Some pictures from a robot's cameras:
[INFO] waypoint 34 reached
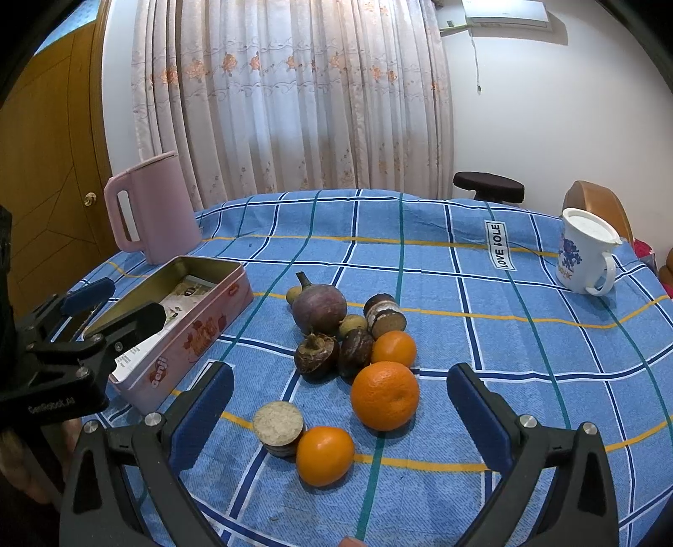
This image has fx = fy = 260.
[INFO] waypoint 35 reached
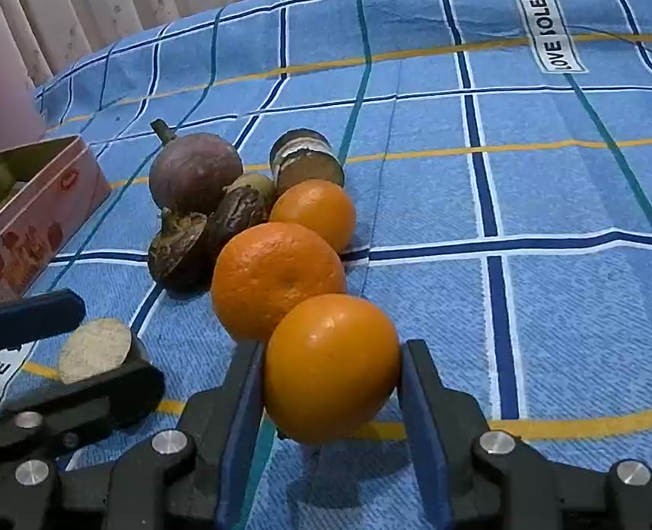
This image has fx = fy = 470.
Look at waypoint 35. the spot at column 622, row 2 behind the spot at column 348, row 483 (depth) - 16.1 cm
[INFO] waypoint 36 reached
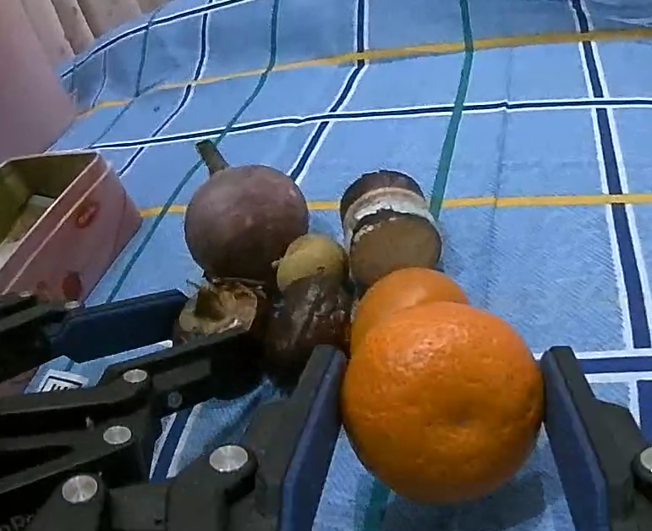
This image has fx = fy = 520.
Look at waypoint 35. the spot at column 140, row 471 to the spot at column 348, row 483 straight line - 7.2 cm
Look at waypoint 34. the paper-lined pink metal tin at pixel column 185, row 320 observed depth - 21.2 cm
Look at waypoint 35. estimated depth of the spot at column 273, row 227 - 16.1 cm
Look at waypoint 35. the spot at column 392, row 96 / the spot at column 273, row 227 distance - 19.2 cm
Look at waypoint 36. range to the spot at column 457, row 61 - 30.6 cm
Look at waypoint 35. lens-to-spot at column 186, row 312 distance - 19.9 cm
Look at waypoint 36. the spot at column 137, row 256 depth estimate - 26.5 cm
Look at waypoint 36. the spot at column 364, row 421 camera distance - 10.7 cm
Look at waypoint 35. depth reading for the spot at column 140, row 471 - 7.0 cm
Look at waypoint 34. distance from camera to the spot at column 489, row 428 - 6.6 cm
